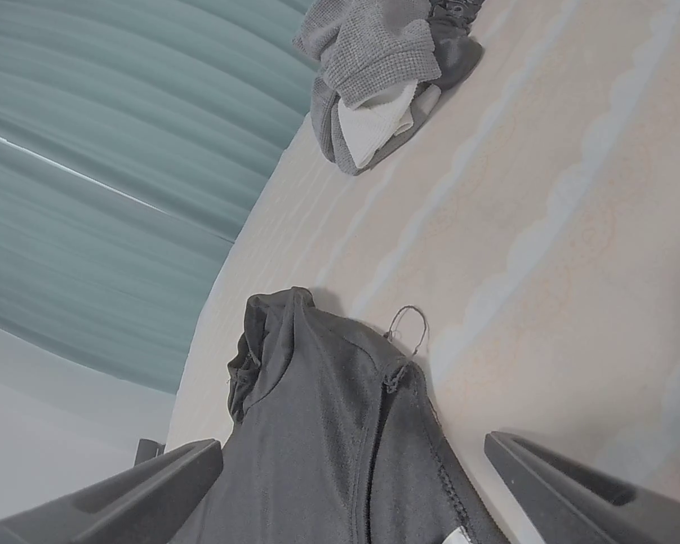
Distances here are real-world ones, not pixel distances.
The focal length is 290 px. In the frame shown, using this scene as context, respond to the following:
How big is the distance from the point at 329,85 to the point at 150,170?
1.457m

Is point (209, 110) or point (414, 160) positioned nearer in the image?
point (414, 160)

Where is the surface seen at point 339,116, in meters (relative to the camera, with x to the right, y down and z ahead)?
(-0.001, -0.162, 0.285)

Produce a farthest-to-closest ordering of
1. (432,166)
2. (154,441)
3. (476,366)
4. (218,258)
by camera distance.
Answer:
(154,441) → (218,258) → (432,166) → (476,366)

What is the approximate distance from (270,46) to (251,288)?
120.2cm

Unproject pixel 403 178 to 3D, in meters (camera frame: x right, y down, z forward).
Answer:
(0.048, -0.072, 0.217)

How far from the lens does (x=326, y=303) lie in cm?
24.0

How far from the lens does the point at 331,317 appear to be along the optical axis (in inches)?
7.78

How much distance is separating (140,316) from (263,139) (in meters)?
1.417

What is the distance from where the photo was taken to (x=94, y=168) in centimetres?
119.9

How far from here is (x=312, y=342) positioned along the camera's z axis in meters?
0.193

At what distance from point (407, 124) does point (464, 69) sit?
0.064 m

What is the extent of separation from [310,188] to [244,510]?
0.422m

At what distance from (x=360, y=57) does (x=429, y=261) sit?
166mm

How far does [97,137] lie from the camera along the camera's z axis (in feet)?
3.693

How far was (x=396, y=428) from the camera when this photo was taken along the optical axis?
0.120 meters

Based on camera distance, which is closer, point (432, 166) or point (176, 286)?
point (432, 166)

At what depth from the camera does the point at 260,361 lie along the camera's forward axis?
0.288 m

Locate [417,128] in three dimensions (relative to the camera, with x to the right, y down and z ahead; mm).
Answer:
(65, -122, 232)

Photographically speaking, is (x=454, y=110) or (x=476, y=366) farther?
(x=454, y=110)

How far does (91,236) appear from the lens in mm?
1381

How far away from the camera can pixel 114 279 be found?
1.554 metres

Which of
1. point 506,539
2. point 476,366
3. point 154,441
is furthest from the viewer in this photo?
point 154,441
